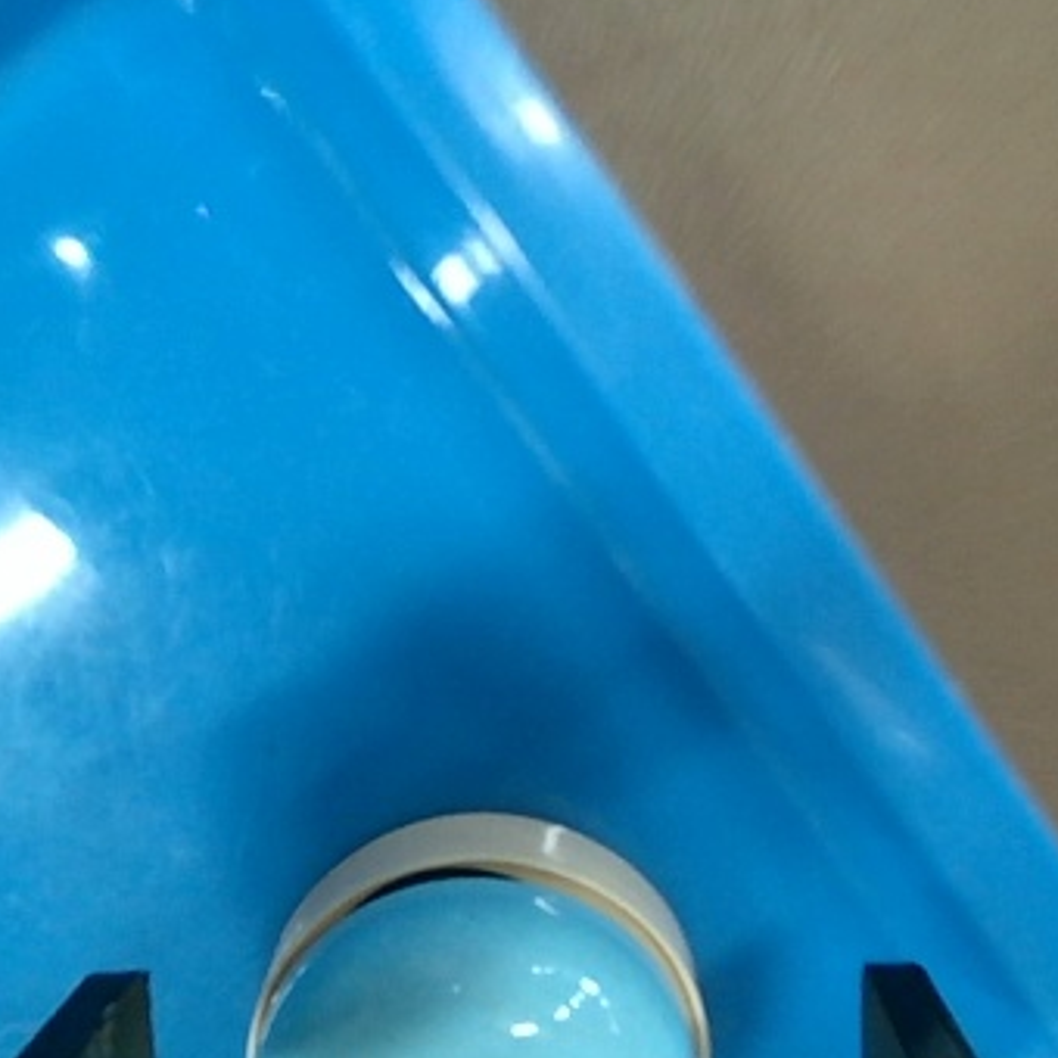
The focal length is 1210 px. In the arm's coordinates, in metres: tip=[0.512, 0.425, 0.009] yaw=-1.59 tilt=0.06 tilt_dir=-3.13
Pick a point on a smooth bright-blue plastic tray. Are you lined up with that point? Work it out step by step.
Smooth bright-blue plastic tray: at (70, 160)
Spot straight below the gripper: (506, 990)
Error right in the image ≈ -0.053 m
Error up in the image ≈ 0.111 m
Image right, in the arm's axes = (cos(yaw), sin(yaw)) = (cos(-1.59), sin(-1.59)) = (-0.019, -1.000)
Image up, in the arm's axes = (-sin(yaw), cos(yaw)) = (1.000, -0.019)
Move = error right × image right + error up × image up = -0.053 × (-0.019, -1.000) + 0.111 × (1.000, -0.019) = (0.112, 0.051) m
New position = tip + move = (0.512, 0.425) + (0.112, 0.051) = (0.624, 0.476) m
Length of the move = √(0.112² + 0.051²) = 0.123 m
Lined up (within 0.02 m)? 0.123 ≥ 0.02, so no
